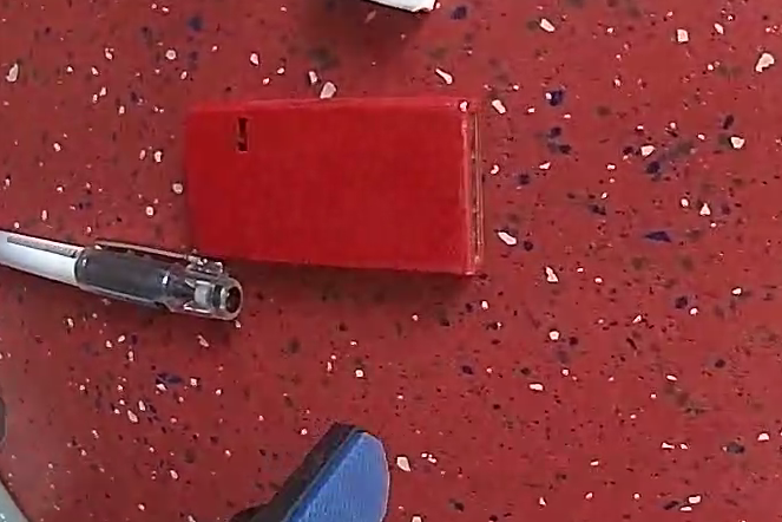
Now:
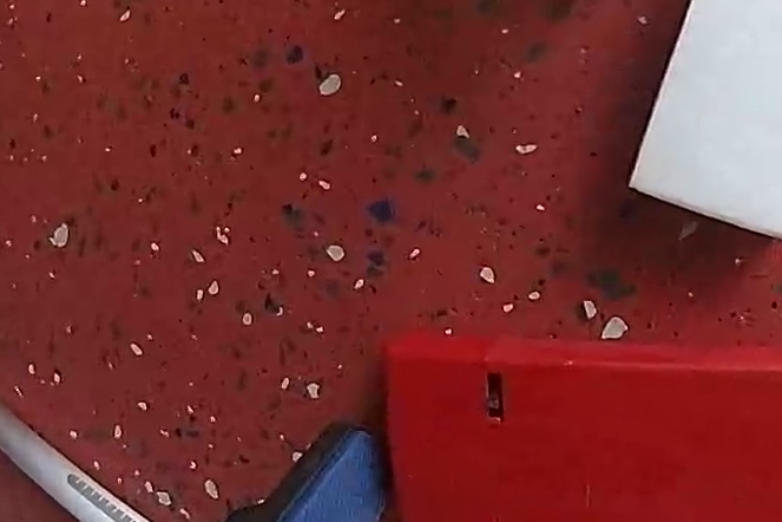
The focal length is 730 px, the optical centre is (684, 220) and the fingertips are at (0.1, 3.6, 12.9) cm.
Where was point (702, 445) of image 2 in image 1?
[361, 168]
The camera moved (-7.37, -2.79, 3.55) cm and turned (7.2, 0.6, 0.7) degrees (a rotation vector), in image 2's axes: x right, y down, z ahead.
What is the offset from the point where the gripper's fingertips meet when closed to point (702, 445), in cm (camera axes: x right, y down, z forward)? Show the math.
In image 1: (361, 168)
Lens distortion: too large to triangulate
Depth by eye ≈ 11.2 cm
Right of the camera = (x - centre x) × depth / focal length = (702 - 684) × 11.2 / 730 = 0.3 cm
Down from the camera = (y - centre y) × depth / focal length = (445 - 220) × 11.2 / 730 = 3.5 cm
Offset = (right, down, depth) - fingertips = (0.3, 3.5, 11.2) - (0.1, 3.6, 12.9) = (0.2, -0.1, -1.7) cm
Between the fingers? yes
